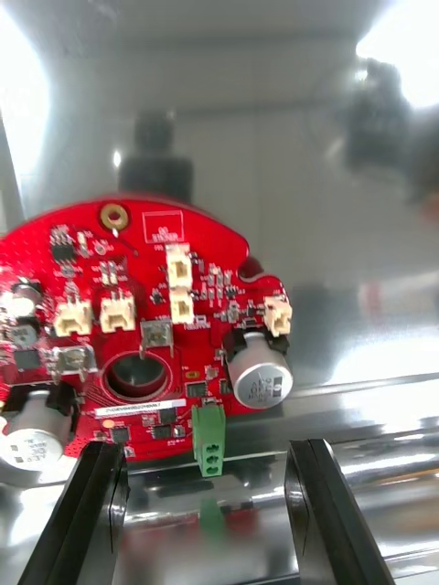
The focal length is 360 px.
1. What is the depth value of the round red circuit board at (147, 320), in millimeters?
The camera is 98 mm from the round red circuit board at (147, 320).
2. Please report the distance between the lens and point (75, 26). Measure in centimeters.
That's 8.8 cm.
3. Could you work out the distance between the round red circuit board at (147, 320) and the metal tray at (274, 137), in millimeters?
Roughly 62 mm in a straight line.
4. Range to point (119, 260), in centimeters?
Roughly 9.0 cm from the viewpoint.
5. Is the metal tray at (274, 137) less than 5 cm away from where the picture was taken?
no
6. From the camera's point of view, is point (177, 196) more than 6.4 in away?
no
